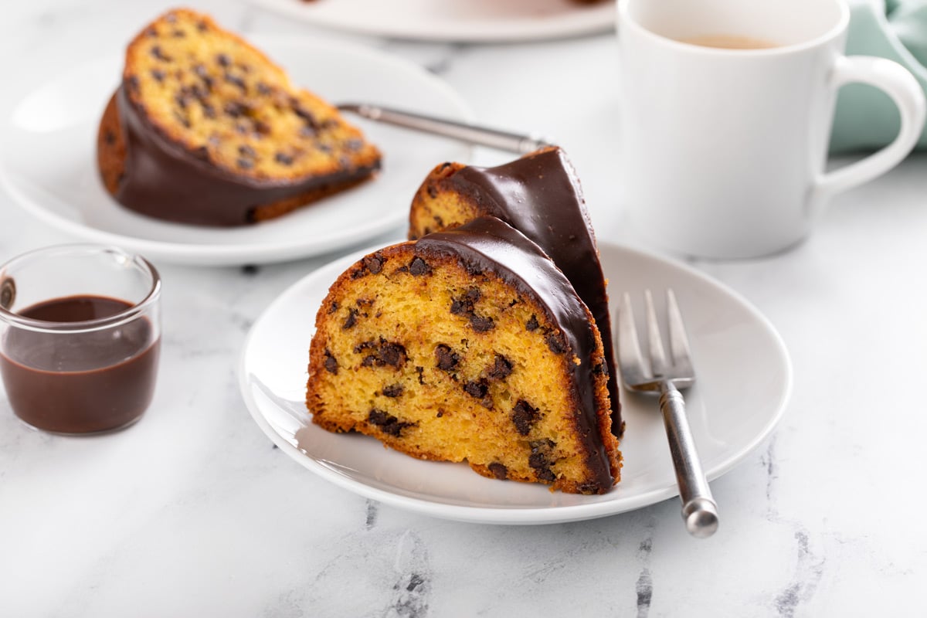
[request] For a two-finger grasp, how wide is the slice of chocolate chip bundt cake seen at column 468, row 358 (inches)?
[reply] Approximately 3.8 in.
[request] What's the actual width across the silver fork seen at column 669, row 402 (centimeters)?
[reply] roughly 2.1 cm
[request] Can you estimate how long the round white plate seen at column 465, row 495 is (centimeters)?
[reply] About 17.3 cm, I think.
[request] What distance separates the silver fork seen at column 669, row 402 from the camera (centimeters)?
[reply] The silver fork seen at column 669, row 402 sits about 50.6 cm away.
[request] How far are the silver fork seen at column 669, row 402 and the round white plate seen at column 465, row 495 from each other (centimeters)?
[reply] The distance is about 7.1 cm.
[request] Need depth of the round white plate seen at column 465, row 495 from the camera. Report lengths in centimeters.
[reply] About 49.8 cm from the camera.
